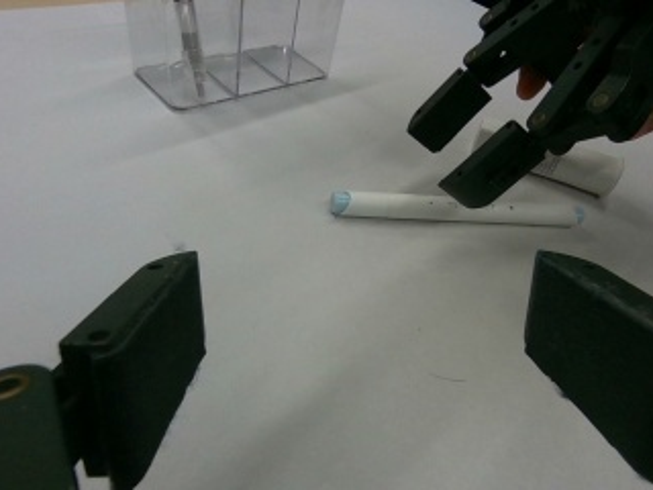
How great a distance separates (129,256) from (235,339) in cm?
6.0

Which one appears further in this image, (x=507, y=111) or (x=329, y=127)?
(x=507, y=111)

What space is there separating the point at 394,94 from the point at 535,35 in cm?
14.2

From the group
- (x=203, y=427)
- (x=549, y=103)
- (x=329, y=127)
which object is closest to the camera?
(x=203, y=427)

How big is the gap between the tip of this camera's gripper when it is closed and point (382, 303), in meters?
0.081

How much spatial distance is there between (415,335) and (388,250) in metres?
0.049

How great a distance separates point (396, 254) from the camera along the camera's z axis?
0.214 meters

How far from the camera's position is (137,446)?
68 mm

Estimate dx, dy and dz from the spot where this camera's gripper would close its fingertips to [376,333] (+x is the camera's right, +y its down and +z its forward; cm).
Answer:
(1.0, 2.8, 6.6)

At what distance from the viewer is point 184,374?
0.086 m

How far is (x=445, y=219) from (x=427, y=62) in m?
0.219

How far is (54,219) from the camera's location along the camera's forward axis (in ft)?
0.622

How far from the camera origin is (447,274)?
0.211 meters

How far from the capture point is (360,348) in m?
0.173

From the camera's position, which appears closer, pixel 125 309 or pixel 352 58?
pixel 125 309

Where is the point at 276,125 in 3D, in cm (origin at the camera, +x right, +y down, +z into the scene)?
(-3.1, -7.4, 27.6)

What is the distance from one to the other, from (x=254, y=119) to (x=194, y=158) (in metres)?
0.056

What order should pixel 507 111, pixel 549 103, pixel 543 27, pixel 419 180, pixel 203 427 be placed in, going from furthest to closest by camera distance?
pixel 507 111 → pixel 419 180 → pixel 543 27 → pixel 549 103 → pixel 203 427

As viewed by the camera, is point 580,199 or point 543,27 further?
point 580,199

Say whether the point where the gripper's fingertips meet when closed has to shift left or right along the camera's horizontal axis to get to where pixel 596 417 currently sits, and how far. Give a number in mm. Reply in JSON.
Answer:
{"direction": "right", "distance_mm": 39}

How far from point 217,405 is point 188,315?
0.072 m

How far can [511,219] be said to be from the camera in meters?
0.242

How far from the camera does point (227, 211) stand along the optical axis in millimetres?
214

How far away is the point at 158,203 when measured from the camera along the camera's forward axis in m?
0.209

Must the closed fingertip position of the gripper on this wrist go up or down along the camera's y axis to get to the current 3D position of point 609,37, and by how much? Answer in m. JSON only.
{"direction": "up", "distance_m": 0.084}

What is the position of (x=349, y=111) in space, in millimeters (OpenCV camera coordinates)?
(16, -92, 305)

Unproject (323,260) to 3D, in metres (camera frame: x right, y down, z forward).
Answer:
(-0.001, 0.007, 0.202)
